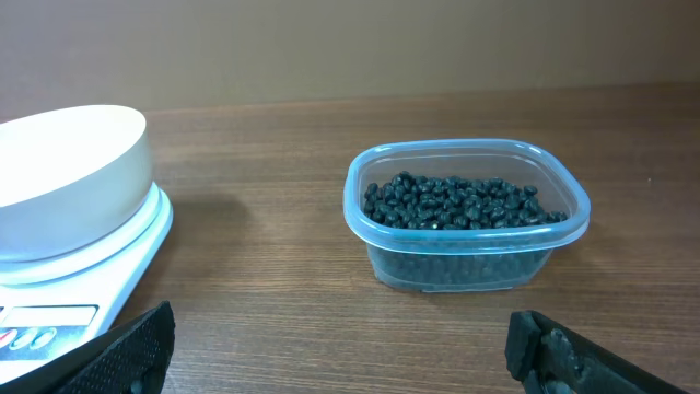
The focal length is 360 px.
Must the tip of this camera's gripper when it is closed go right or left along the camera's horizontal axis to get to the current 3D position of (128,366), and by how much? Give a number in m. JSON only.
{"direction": "left", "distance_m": 0.047}

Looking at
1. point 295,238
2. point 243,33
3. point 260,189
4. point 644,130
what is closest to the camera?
point 295,238

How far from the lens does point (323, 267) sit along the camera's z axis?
11.61 inches

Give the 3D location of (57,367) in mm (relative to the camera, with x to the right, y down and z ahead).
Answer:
(-51, 30, 62)

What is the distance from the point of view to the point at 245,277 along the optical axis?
0.961 feet

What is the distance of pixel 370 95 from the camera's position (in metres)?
0.577

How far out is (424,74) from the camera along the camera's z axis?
0.554m

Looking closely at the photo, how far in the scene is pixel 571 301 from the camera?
254 millimetres

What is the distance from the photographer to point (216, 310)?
26.8 centimetres

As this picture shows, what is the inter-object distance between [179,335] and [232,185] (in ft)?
0.610

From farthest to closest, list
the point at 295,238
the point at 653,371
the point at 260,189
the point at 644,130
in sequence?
the point at 644,130 → the point at 260,189 → the point at 295,238 → the point at 653,371

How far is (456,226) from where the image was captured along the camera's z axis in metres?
0.248

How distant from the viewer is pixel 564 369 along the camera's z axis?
74mm

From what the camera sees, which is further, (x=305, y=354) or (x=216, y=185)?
(x=216, y=185)

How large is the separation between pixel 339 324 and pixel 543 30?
508mm

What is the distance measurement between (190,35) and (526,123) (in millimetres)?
499

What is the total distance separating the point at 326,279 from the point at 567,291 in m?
0.181

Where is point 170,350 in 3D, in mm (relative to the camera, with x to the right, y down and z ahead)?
(-47, 41, 93)

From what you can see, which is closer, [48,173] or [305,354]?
[305,354]

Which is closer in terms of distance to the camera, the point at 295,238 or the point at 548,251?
the point at 548,251

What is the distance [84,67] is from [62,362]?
668mm

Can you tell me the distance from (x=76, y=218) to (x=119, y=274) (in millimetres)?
54

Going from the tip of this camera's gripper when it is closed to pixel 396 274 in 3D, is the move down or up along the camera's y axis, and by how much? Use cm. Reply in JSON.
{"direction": "down", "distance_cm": 2.1}

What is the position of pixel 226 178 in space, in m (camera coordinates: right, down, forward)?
(-0.139, -0.020, 0.412)

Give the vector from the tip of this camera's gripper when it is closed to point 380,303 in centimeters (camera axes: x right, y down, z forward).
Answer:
(2.5, 4.5, 16.9)

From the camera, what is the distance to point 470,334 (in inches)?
9.41

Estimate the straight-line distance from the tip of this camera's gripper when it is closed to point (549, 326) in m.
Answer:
0.049
